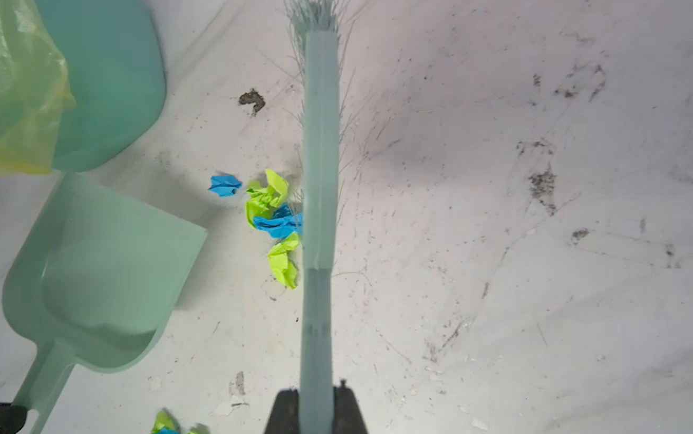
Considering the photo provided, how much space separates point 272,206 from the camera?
306 mm

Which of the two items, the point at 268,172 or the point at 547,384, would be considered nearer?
the point at 547,384

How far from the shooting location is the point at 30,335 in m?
0.27

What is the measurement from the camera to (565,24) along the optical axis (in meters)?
0.26

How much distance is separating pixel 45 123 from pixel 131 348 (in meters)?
0.18

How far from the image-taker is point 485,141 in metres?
0.27

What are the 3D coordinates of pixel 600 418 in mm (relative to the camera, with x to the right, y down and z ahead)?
(146, 110, 228)

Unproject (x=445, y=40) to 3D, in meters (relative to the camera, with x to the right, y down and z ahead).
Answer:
(0.075, -0.129, 0.282)

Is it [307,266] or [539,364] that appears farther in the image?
[539,364]

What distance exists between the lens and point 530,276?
24.7 centimetres

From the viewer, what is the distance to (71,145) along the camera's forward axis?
0.31 meters

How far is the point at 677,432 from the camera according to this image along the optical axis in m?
0.22

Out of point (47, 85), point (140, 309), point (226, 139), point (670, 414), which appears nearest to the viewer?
point (670, 414)

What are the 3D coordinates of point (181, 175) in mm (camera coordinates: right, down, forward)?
(-176, -42, 360)

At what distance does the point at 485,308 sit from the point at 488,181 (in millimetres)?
82

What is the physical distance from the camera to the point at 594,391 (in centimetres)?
23.0

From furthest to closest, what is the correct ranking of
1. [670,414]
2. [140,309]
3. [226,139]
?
[226,139]
[140,309]
[670,414]

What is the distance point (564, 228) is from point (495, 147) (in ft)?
0.22

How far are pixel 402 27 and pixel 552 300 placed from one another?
0.22m

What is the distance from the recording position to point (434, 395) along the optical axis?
0.26 m

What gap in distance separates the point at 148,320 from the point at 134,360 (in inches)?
1.51

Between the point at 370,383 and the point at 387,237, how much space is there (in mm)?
103
